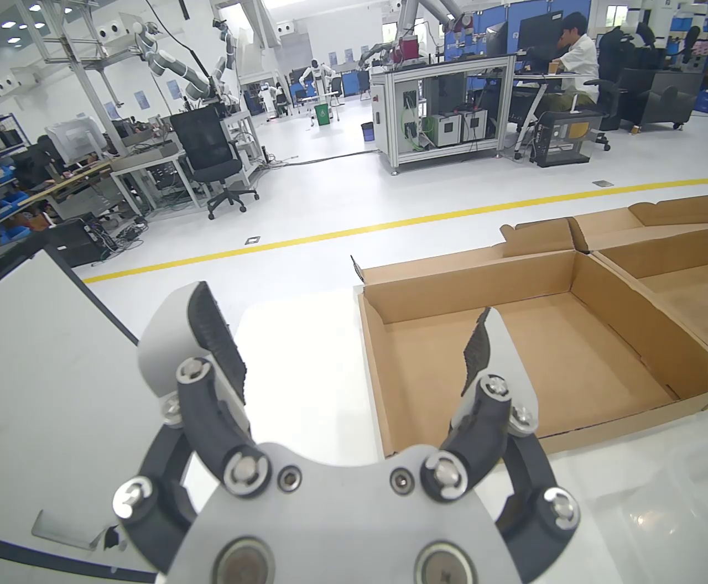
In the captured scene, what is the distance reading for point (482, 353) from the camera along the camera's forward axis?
100 millimetres

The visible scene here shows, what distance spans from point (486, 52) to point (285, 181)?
2.689 metres

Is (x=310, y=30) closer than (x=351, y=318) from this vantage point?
No

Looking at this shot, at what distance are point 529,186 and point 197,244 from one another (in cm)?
313.1

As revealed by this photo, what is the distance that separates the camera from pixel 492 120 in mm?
2863

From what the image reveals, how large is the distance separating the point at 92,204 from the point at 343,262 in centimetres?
341.8

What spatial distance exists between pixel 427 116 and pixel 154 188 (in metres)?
3.882

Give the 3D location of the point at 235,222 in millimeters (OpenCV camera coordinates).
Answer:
(-1165, -780, 2790)

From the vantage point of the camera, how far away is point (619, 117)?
2.852 m

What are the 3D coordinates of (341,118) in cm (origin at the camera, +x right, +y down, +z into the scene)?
(-8.0, -373.6, 544.7)

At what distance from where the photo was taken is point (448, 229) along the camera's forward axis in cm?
196.5

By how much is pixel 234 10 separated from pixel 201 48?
2.388 feet

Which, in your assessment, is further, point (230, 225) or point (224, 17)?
point (224, 17)

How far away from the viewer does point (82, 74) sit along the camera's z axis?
2880 mm

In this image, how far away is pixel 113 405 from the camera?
413 millimetres

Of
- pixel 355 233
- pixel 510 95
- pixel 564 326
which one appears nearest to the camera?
pixel 564 326

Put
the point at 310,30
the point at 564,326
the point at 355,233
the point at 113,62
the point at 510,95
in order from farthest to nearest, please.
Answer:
1. the point at 310,30
2. the point at 113,62
3. the point at 510,95
4. the point at 355,233
5. the point at 564,326

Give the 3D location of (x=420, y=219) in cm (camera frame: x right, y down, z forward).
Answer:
(61.2, -61.6, 213.7)

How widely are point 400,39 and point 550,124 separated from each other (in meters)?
1.715

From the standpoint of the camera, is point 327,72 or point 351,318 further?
point 327,72

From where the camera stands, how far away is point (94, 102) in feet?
10.352

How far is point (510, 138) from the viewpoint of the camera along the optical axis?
10.047 ft

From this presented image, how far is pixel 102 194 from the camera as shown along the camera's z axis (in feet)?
10.473
